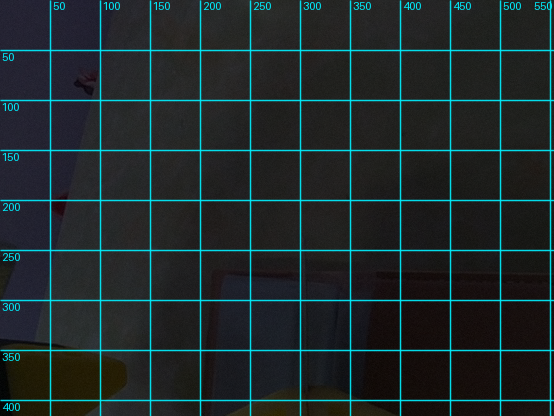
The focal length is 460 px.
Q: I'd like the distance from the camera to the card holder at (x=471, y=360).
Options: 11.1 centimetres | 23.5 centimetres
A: 11.1 centimetres
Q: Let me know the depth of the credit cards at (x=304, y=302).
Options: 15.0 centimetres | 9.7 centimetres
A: 15.0 centimetres
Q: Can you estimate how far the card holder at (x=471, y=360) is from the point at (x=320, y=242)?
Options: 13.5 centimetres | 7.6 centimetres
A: 7.6 centimetres
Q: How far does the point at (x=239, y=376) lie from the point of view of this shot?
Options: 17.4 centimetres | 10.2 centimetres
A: 17.4 centimetres
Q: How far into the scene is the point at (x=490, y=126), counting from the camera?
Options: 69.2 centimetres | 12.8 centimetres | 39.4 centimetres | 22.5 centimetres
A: 12.8 centimetres
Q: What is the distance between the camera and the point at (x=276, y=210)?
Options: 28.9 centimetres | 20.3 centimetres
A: 20.3 centimetres
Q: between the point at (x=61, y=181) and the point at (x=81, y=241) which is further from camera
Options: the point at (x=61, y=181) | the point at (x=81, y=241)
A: the point at (x=61, y=181)
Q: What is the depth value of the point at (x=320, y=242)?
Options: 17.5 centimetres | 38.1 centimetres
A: 17.5 centimetres
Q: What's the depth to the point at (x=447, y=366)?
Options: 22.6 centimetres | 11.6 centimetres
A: 11.6 centimetres
